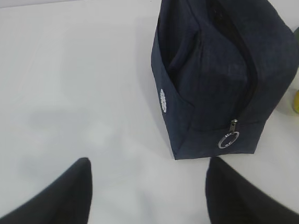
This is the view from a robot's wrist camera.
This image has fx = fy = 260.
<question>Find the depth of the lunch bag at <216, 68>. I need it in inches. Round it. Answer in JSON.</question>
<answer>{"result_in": 10}</answer>
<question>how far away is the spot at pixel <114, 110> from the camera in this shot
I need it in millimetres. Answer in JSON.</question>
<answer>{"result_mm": 420}</answer>
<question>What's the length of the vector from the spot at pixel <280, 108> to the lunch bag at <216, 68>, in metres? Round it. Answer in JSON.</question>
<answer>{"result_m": 0.24}</answer>
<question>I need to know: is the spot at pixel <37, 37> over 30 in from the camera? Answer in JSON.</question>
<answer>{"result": false}</answer>
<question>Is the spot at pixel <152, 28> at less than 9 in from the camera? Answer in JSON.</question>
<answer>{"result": false}</answer>
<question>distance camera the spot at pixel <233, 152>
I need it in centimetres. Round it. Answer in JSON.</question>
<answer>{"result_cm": 36}</answer>
